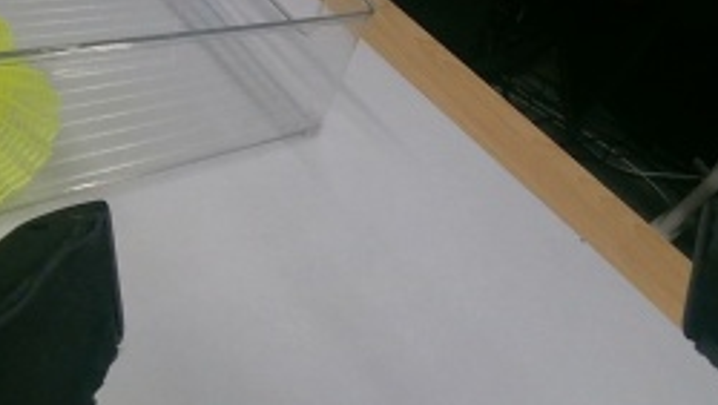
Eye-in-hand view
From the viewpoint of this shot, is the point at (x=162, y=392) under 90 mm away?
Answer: Nope.
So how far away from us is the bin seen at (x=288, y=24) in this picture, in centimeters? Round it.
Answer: 25
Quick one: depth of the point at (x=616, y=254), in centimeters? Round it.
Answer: 38
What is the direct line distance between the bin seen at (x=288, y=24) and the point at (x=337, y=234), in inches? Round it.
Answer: 4
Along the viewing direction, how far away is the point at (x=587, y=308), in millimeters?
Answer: 321
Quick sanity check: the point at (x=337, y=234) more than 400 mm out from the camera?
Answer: Nope.
